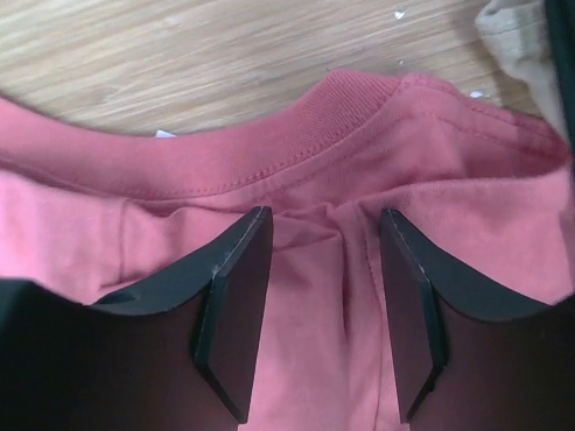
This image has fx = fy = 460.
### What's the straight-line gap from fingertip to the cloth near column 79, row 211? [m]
0.084

